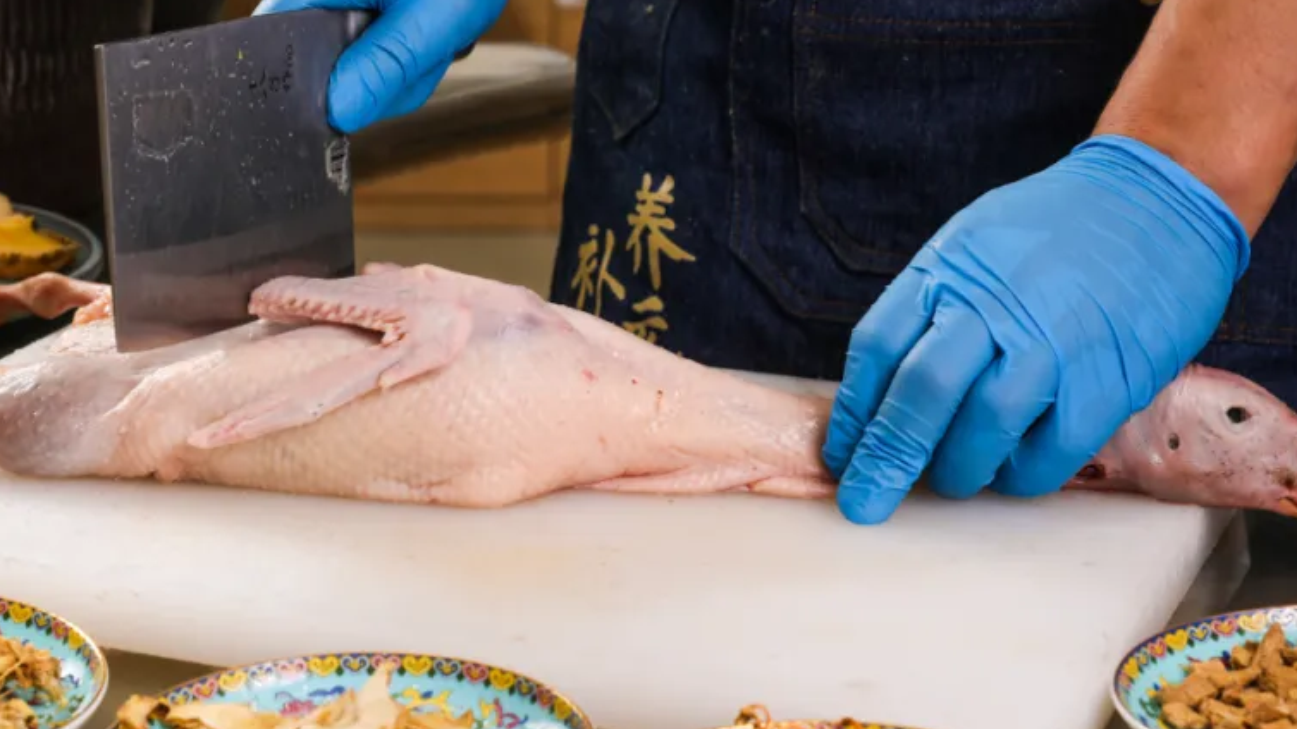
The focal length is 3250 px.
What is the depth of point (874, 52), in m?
1.621
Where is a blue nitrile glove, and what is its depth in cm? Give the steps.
Pixel: (1032, 329)
Endpoints: (840, 485), (1208, 188)
Size in pixels = √((1208 - 840)² + (485 - 188)²) = 473 px
Actual size ≈ 20.6 cm
Depth = focal length · actual size / size in pixels = 3250 · 20.6 / 473 = 141.5 cm
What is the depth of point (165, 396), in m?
1.466
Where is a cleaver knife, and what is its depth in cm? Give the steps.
Pixel: (222, 171)
Endpoints: (152, 348), (274, 14)
Size in pixels = √((274 - 152)² + (348 - 14)²) = 356 px
Actual size ≈ 16.3 cm
Depth = focal length · actual size / size in pixels = 3250 · 16.3 / 356 = 148.8 cm
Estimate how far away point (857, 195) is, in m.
1.638
